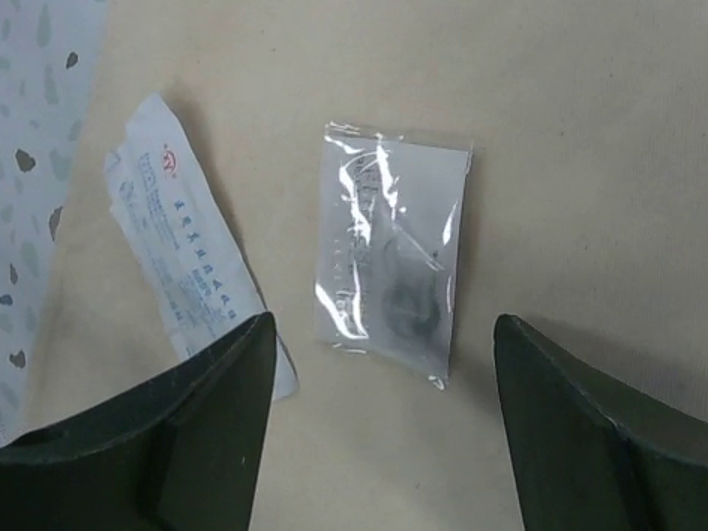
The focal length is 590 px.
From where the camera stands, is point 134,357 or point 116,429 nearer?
point 116,429

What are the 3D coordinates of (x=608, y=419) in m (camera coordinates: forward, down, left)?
(0.080, 0.021, -0.035)

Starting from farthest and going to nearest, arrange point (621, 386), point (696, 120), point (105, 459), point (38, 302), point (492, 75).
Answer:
point (38, 302) → point (492, 75) → point (696, 120) → point (621, 386) → point (105, 459)

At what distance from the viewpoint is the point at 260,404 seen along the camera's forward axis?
0.421 feet

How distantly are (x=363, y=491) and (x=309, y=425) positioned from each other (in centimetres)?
2.8

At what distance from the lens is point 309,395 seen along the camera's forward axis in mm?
201

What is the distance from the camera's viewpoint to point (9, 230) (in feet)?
1.06

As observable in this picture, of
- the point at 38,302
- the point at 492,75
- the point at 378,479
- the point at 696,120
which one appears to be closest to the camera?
the point at 696,120

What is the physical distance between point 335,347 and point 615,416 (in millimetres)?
117

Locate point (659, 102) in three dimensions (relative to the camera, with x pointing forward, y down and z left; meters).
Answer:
(0.124, -0.036, -0.067)

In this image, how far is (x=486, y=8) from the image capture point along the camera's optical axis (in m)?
0.14

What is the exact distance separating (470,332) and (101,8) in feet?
0.67

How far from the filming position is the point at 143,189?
21.8 centimetres

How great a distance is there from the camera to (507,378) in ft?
0.42

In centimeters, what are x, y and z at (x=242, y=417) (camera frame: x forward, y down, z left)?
(11.4, 2.9, 2.1)

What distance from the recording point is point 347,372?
18.9 cm

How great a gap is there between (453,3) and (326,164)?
0.06 metres

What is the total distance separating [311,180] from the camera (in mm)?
187

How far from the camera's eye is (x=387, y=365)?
0.18 metres

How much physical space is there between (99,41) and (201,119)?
6.8 cm

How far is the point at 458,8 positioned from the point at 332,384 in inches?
4.69

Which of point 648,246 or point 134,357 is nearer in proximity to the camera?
point 648,246

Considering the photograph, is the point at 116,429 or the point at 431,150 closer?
the point at 116,429
